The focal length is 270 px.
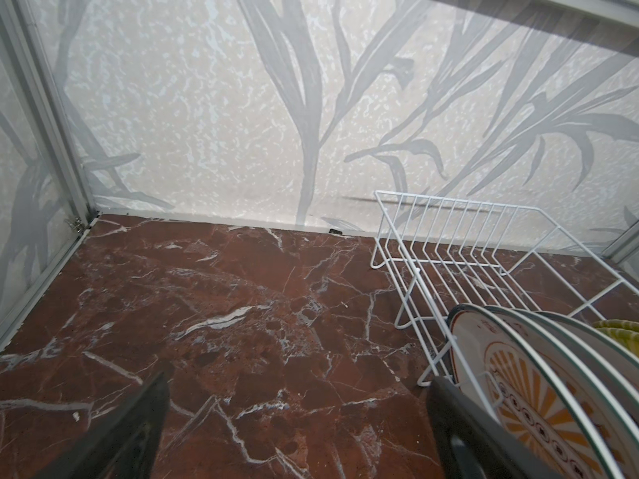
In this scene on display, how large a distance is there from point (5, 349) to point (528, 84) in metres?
0.779

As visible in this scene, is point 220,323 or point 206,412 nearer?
point 206,412

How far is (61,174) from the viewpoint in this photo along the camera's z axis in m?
0.388

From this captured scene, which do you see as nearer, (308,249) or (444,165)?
(308,249)

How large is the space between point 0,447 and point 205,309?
0.654ft

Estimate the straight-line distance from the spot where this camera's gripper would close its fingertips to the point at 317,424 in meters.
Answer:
0.230

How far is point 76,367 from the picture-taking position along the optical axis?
0.260 m

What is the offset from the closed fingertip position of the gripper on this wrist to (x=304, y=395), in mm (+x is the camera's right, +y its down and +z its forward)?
(-9, 113, 205)

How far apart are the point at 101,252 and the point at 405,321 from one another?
1.510 ft

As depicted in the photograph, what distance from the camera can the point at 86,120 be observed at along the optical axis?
0.373m

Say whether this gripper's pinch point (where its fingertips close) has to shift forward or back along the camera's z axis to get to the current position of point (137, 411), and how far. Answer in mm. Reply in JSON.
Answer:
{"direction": "back", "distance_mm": 19}

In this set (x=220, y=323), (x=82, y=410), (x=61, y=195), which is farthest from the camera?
(x=61, y=195)

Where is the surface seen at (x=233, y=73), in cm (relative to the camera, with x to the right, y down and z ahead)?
(-12.5, -22.2, 37.5)

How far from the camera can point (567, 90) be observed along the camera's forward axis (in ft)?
1.589

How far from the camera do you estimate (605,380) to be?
181 millimetres

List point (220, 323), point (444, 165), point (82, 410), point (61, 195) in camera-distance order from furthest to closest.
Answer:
point (444, 165), point (61, 195), point (220, 323), point (82, 410)

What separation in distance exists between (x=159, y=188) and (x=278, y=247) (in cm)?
23.5

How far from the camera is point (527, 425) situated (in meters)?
0.229

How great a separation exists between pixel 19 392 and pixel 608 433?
17.89 inches

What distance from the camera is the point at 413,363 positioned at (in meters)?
0.366

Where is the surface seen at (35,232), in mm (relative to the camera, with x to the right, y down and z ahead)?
(-418, -10, 361)

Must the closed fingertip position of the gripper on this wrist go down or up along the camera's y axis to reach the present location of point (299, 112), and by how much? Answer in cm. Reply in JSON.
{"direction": "up", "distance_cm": 23.8}

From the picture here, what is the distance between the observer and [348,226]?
1.904ft

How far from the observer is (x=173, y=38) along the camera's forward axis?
33.8 cm

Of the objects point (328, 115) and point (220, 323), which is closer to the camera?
point (220, 323)

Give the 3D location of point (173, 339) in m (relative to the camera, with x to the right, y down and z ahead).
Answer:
(-0.172, 0.111, 0.304)

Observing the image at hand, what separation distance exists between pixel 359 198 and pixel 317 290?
8.40 inches
